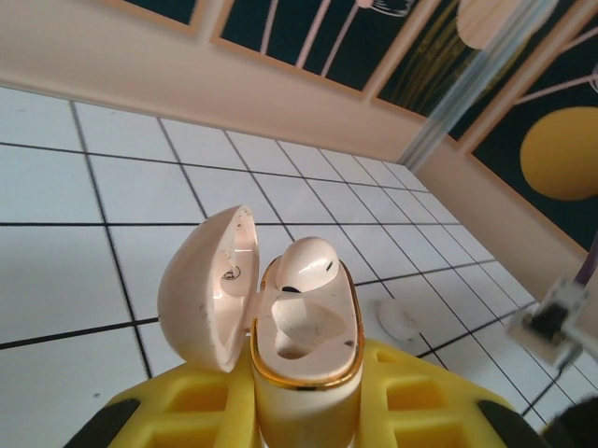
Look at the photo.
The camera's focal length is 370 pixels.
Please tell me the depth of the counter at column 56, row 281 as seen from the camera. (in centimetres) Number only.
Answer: 25.8
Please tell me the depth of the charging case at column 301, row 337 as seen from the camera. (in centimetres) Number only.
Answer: 7.7
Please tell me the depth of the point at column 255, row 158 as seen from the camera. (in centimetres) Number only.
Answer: 53.7
